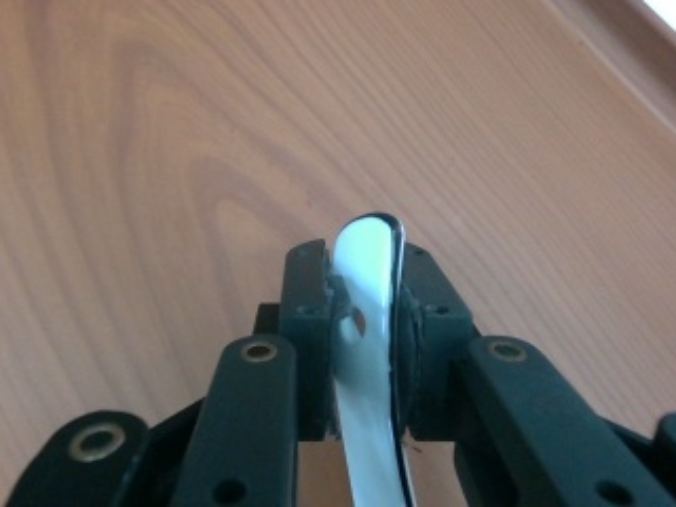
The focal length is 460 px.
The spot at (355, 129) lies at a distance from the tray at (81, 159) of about eighty-three millimetres.
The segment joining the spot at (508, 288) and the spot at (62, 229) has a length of one hundred twenty-seven millimetres.
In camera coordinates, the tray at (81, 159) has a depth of one hundred thirty-five millimetres.
